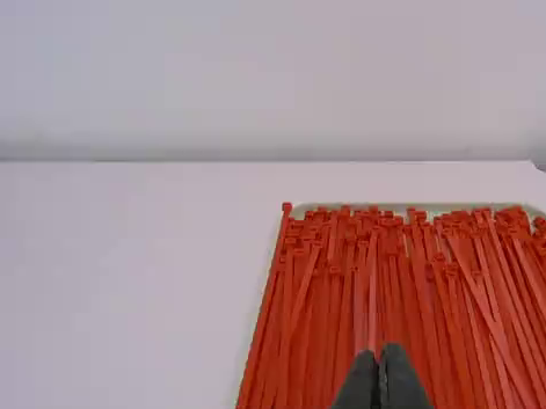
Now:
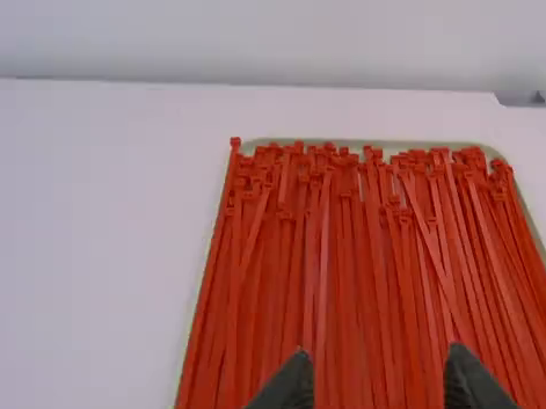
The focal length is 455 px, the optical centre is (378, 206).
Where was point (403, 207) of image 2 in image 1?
[449, 263]
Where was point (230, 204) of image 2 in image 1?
[281, 261]
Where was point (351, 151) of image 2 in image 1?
[396, 214]
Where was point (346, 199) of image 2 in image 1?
[392, 256]
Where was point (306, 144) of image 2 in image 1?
[352, 208]
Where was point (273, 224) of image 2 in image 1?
[322, 279]
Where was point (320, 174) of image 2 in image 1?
[367, 234]
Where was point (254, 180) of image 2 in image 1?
[304, 239]
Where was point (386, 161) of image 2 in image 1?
[430, 222]
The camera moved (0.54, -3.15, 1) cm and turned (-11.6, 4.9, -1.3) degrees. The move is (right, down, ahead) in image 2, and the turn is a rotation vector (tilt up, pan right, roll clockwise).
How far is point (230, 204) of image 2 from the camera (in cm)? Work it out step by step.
Match in image 1: (281, 261)
Lens distortion: small
With the camera's turn undone = (281, 261) rotated by (11.6, -4.9, 1.3) degrees = (240, 166)
Parallax in y = 166 − 204 = -38 px
Pixels from centre = 166 − 206 = -40 px
Depth = (focal length × move down − pixels from centre × move ahead) ÷ parallax = (455 × (-3.15) − (-40) × 1) ÷ (-38) = (-1433.25 − (-40)) ÷ (-38) = -1393.25 ÷ (-38) = 36.7 cm
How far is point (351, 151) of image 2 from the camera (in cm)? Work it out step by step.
Match in image 1: (396, 214)
Lens distortion: small
With the camera's turn undone = (396, 214) rotated by (11.6, -4.9, 1.3) degrees = (358, 121)
Parallax in y = 121 − 151 = -30 px
Pixels from centre = 121 − 206 = -85 px
Depth = (focal length × move down − pixels from centre × move ahead) ÷ parallax = (455 × (-3.15) − (-85) × 1) ÷ (-30) = (-1433.25 − (-85)) ÷ (-30) = -1348.25 ÷ (-30) = 44.9 cm
